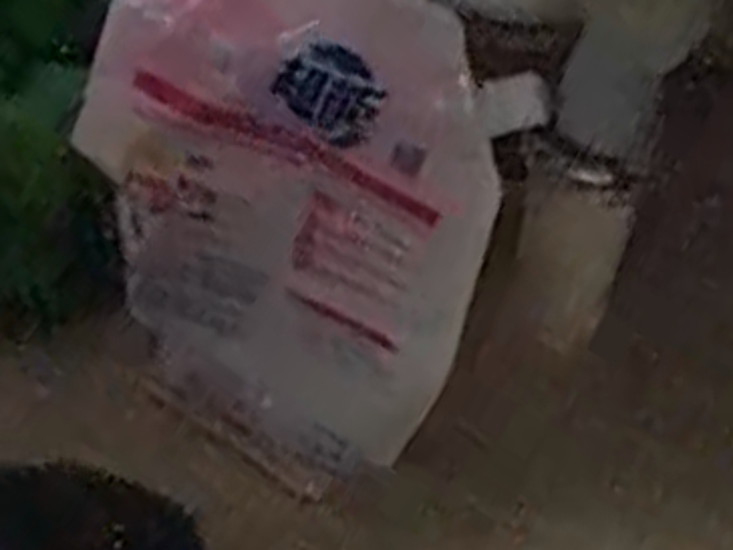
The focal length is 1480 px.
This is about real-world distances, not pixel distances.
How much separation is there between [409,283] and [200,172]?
10.8 centimetres

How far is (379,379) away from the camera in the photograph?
0.684 meters

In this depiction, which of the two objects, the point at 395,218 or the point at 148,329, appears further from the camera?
the point at 148,329

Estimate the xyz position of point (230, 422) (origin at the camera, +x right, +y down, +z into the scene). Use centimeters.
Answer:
(-6.6, 7.1, 72.5)

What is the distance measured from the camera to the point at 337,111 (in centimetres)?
62.9

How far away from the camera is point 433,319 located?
0.651m

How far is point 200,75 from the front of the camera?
652 mm

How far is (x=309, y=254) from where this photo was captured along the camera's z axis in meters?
0.669

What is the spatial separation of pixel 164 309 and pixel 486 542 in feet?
0.624

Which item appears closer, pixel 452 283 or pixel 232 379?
pixel 452 283

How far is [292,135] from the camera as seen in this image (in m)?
0.643

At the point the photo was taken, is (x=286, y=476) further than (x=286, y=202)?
Yes

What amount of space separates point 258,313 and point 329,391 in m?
0.050

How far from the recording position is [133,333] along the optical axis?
28.28 inches

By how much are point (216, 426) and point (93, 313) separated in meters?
0.081

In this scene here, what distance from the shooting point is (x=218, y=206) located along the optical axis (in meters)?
0.672

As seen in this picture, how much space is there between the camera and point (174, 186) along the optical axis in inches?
26.64

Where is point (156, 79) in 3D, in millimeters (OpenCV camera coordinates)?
(-94, -87, 660)

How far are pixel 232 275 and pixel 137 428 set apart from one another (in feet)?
0.355

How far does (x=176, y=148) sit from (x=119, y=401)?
14.2 cm

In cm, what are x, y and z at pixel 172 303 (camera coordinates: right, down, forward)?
(-9.2, 1.3, 70.7)
